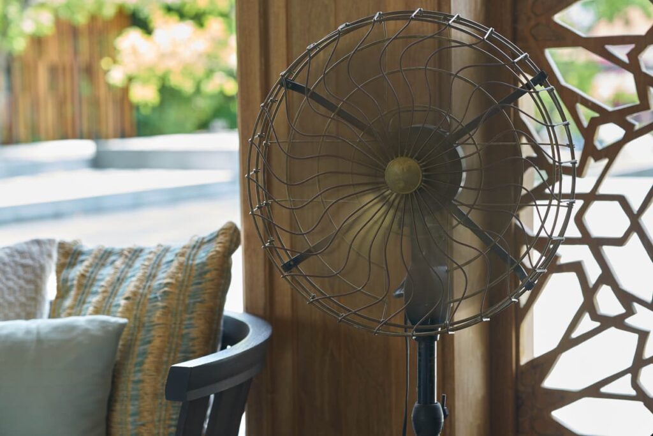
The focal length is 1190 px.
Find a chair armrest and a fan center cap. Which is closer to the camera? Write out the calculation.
Chair armrest: pixel (222, 360), depth ≈ 189.6 cm
Fan center cap: pixel (403, 175), depth ≈ 165.3 cm
Depths: 165.3 < 189.6
Closer to the camera: fan center cap
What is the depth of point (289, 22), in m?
2.10
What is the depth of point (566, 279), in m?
2.08
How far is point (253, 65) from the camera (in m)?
2.14
